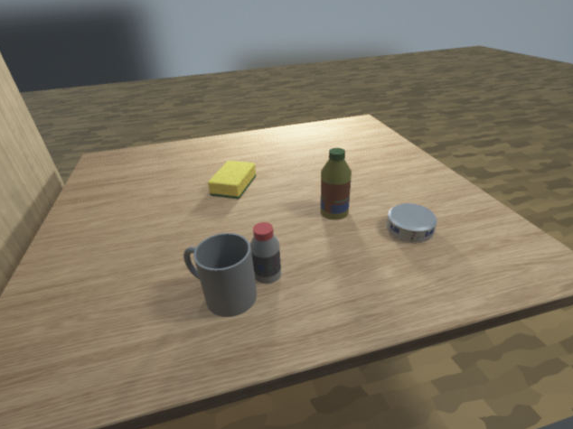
### Tell me the distance from the viewpoint to the sponge @ (232, 180). Answer in millimetres. Just the number.
744

### What depth does the camera see the mug @ (227, 283) at? Answer in millimetres. Just the number.
444

### How far from the camera would you say the bottle @ (335, 186) is? Answer in millimetres. Just the number.
622

### Tell me how far into the scene the can @ (411, 223) sits, measured from the camera. Answer in millimetres. Just the number.
588

### distance camera the spot at (426, 238)
Answer in millimetres. Just the number.
590

### Which is closest to the camera between the spot at (222, 195) and the spot at (392, 234)?
spot at (392, 234)

### Would you say the spot at (406, 387) is behind the spot at (207, 287), depth-wise, from the camera's view?
Yes.

### What's the depth of the spot at (22, 166) in this frame? Answer in millimetres. Just the number.
831

